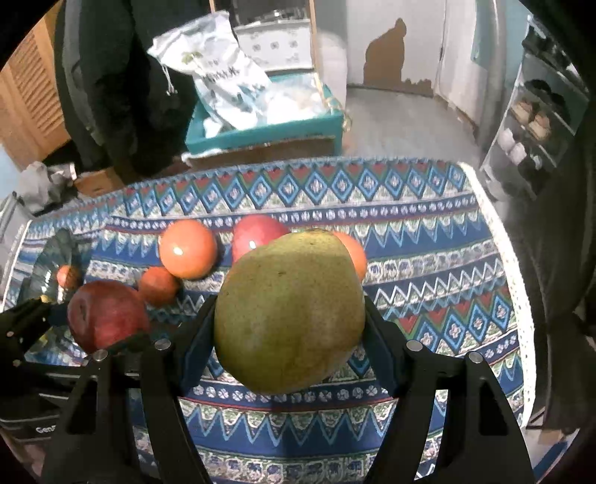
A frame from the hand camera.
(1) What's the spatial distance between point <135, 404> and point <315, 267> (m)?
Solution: 0.269 m
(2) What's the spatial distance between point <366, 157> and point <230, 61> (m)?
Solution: 0.461 m
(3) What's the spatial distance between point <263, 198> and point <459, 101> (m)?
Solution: 1.707 m
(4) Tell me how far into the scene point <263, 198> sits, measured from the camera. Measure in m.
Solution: 0.304 m
